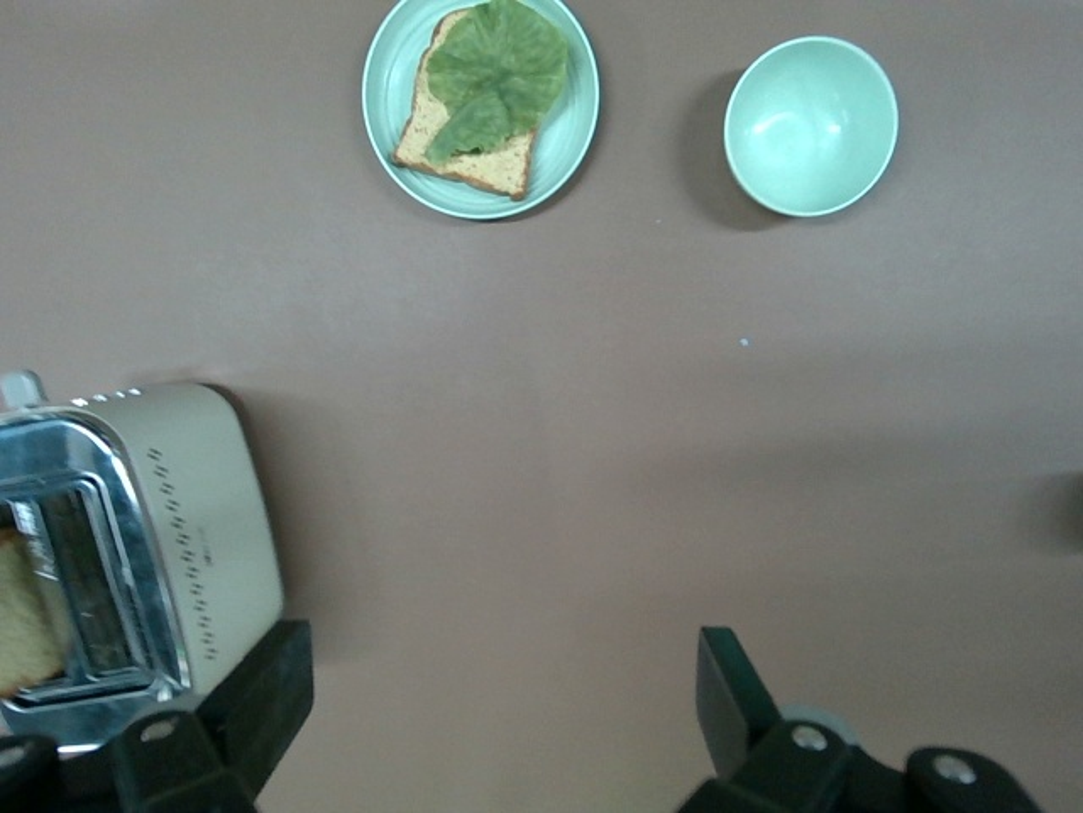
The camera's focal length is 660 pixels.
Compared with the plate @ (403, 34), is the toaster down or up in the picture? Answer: down
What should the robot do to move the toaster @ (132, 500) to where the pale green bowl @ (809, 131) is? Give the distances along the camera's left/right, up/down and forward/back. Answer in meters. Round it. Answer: right by 0.51, up by 0.30, forward by 0.10
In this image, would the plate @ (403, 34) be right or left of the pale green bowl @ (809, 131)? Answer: left
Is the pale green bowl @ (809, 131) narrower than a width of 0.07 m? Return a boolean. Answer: False
